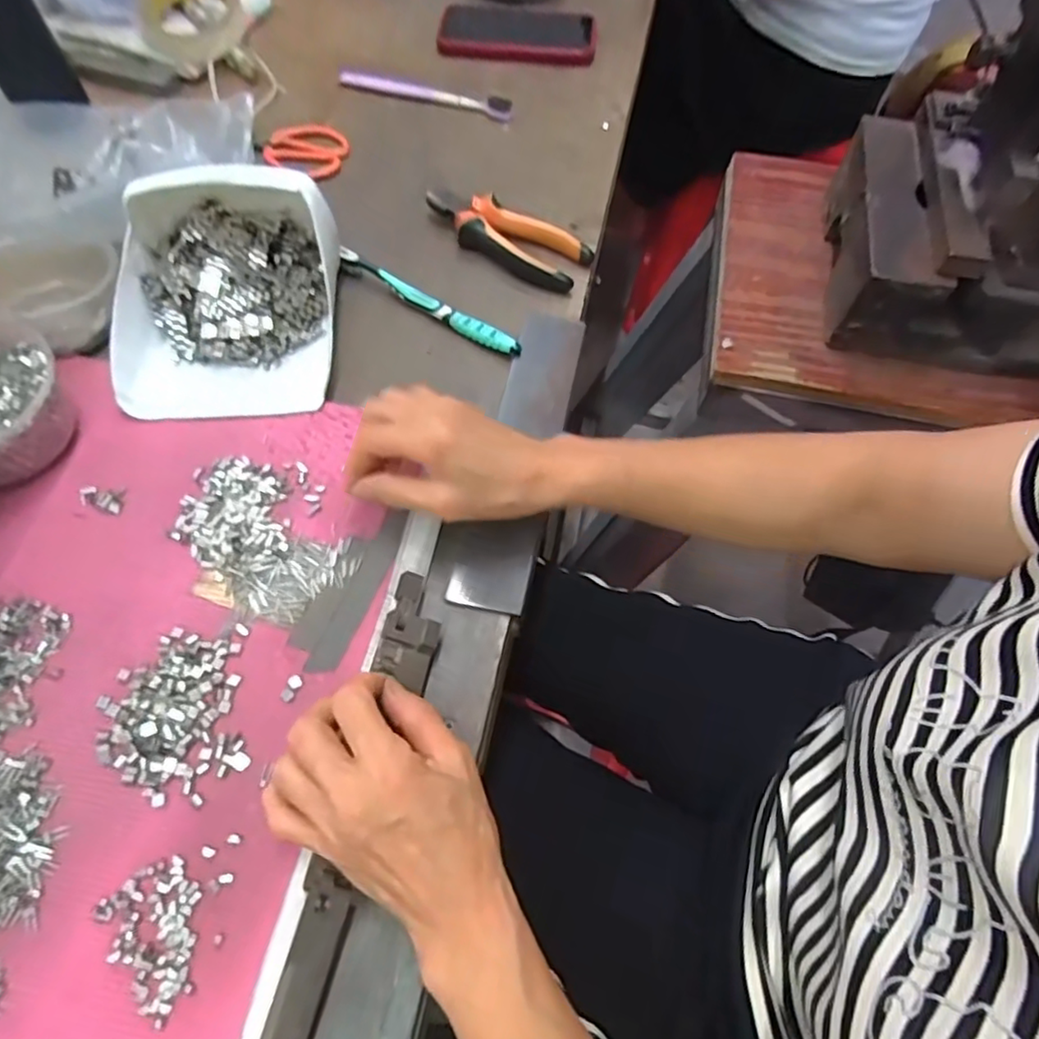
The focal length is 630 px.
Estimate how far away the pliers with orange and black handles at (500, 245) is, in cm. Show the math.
Edge pixels: (426, 191), (586, 265)
True size across the view ≈ 15.1 cm
Size in the image = √((586 − 426)² + (265 − 191)²) = 176 px
Distance = focal length × true size ÷ size in the image = 630 × 15.1 ÷ 176 = 54.1 cm
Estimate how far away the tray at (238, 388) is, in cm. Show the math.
Edge pixels: (224, 164), (224, 418)
True size across the view ≈ 18.5 cm
Size in the image = 418 − 164 = 254 px
Distance = focal length × true size ÷ size in the image = 630 × 18.5 ÷ 254 = 45.9 cm
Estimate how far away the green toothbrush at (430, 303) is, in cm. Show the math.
Edge pixels: (339, 258), (520, 354)
True size across the view ≈ 16.5 cm
Size in the image = √((520 − 339)² + (354 − 258)²) = 205 px
Distance = focal length × true size ÷ size in the image = 630 × 16.5 ÷ 205 = 50.7 cm
